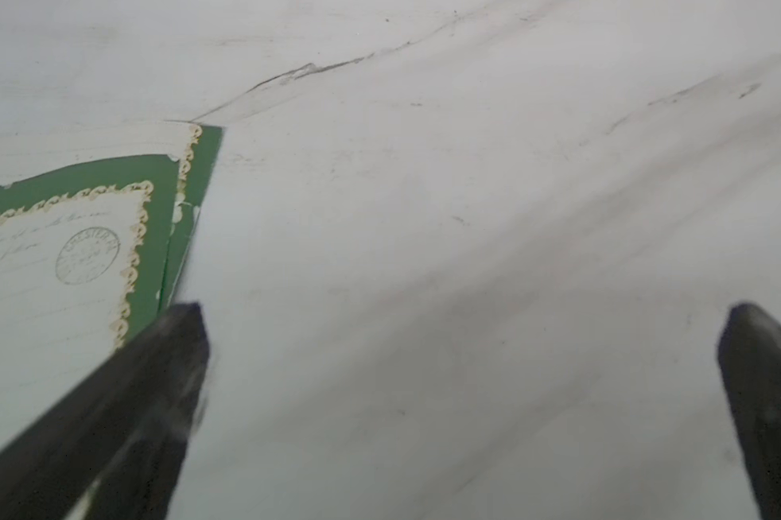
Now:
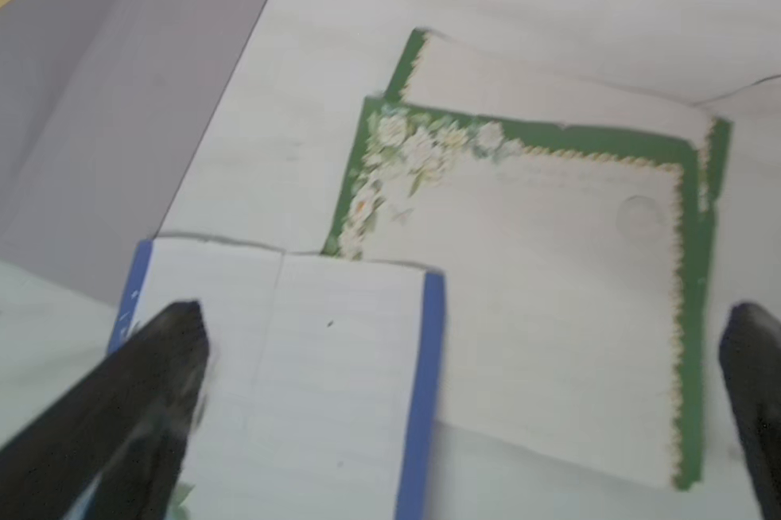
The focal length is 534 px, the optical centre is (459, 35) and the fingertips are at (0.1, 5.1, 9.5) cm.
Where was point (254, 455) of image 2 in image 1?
out of view
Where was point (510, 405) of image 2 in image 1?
out of view
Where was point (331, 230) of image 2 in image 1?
out of view
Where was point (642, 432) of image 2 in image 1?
out of view
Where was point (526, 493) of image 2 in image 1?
out of view
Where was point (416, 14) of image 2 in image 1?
out of view
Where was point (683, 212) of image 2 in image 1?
[147, 229]
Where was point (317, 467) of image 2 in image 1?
out of view
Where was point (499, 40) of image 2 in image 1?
out of view
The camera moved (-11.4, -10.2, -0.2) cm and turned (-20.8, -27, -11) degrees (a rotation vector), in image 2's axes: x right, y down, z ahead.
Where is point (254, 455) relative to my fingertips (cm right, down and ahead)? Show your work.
In image 1: out of view, so can't triangulate
Depth ~ 23.3 cm
Right of the camera ~ -8.9 cm
Down from the camera ~ 17.1 cm
Offset = (right, down, depth) - fingertips = (-8.9, 17.1, 23.3) - (0.1, 5.1, 9.5) = (-9.0, 12.0, 13.8) cm
Between the fingers? no
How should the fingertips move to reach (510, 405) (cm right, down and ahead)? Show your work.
In image 1: out of view, so can't triangulate
Depth ~ 22.1 cm
Right of the camera ~ 2.1 cm
Down from the camera ~ 14.3 cm
Offset = (right, down, depth) - fingertips = (2.1, 14.3, 22.1) - (0.1, 5.1, 9.5) = (2.0, 9.2, 12.6) cm
Between the fingers? no
